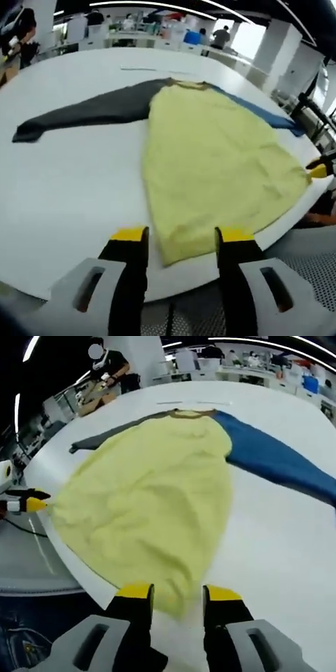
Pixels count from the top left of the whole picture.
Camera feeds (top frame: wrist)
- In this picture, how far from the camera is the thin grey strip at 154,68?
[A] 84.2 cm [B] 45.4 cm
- B
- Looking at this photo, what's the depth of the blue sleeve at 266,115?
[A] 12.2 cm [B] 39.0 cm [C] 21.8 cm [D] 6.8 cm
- B
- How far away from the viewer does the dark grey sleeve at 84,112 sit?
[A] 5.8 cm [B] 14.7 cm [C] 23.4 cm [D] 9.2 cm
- C
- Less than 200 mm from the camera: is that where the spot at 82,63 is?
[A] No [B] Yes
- A
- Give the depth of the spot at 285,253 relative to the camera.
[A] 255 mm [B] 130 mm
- B
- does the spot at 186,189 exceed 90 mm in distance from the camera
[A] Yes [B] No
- A
